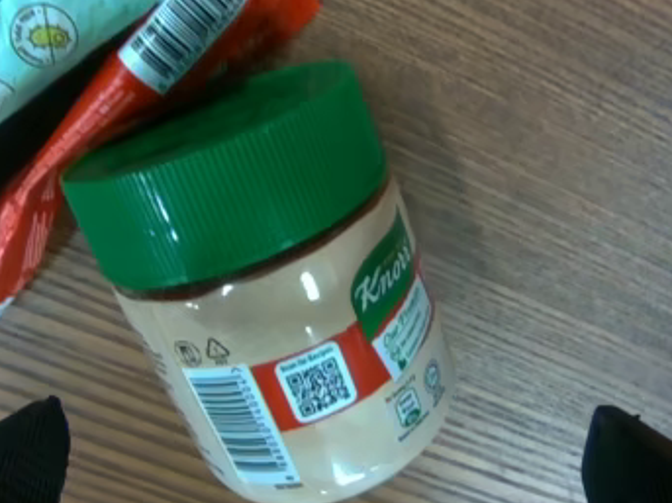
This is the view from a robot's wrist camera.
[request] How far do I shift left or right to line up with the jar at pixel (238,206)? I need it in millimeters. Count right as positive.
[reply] -15
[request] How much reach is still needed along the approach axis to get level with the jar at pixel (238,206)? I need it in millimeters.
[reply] 29
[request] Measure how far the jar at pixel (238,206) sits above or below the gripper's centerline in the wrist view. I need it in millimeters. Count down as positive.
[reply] -24
